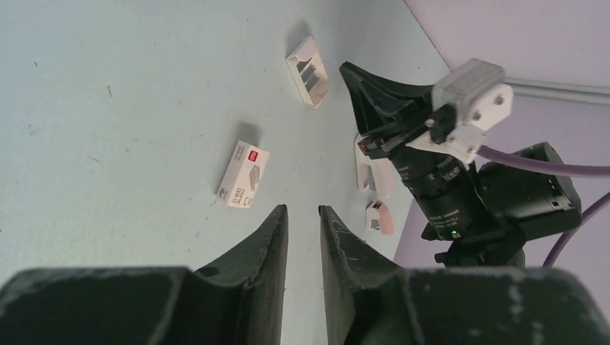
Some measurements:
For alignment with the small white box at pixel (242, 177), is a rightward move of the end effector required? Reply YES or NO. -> NO.
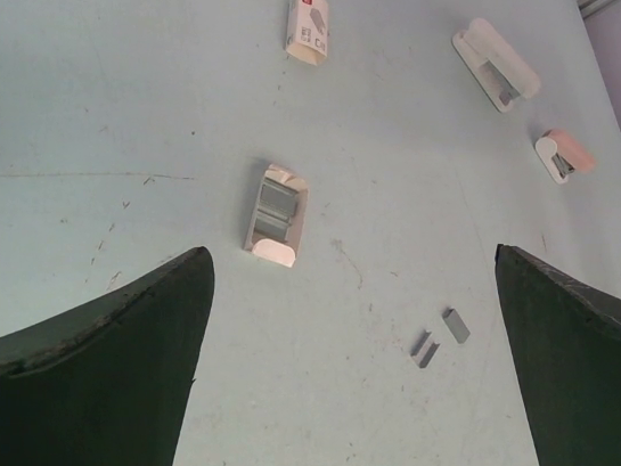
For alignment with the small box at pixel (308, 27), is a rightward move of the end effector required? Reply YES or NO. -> NO.
